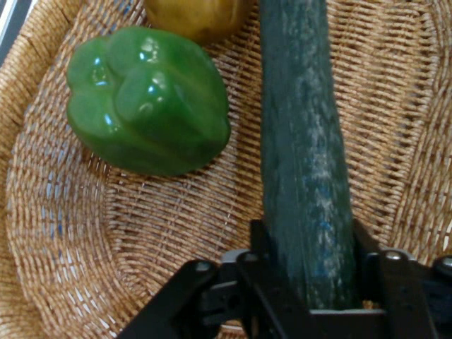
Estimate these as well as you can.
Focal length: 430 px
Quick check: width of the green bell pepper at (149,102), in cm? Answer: 8.7 centimeters.
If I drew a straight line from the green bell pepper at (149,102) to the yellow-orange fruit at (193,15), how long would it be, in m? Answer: 0.081 meters.
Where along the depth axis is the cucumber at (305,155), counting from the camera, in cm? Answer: 15.5 centimeters.
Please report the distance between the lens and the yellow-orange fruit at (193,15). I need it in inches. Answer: 9.8 inches.
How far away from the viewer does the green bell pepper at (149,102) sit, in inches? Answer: 7.7 inches.
